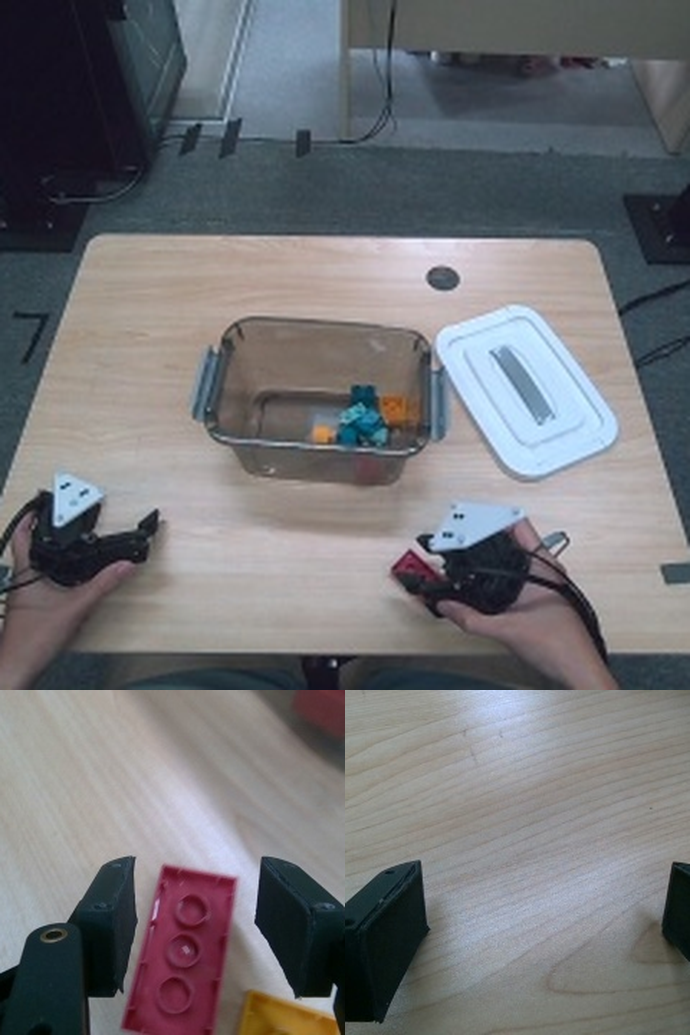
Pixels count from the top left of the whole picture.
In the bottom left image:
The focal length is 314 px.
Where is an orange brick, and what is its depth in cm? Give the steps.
Position in the image: (286, 1015)
Opposite edges: (242, 1013), (326, 1013)
Span in pixels = 326 - 242 = 84 px
Physical span ≈ 3.1 cm
Distance from the camera = focal length × physical span / span in pixels = 314 × 3.1 / 84 = 11.6 cm
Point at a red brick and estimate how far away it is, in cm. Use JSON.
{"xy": [182, 952], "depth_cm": 12.0}
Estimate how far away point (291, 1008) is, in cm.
11.7
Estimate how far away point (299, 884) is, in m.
0.081
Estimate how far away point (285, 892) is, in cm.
8.2
